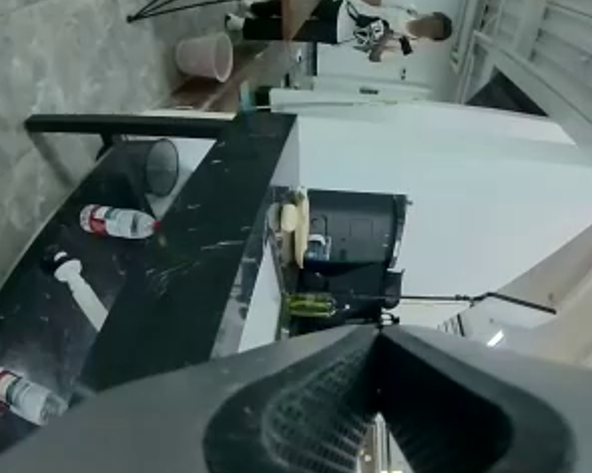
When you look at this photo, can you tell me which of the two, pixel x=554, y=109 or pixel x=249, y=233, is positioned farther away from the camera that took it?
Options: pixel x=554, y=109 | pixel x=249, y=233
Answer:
pixel x=554, y=109
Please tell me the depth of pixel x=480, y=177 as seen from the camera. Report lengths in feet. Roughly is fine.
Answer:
4ft.
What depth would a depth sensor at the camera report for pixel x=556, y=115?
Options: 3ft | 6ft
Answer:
6ft
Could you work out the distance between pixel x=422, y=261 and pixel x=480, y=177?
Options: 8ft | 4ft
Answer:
4ft
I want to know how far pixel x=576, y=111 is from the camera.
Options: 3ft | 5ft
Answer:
5ft
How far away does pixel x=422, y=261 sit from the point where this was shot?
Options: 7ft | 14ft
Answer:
7ft
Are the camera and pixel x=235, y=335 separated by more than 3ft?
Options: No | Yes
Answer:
No
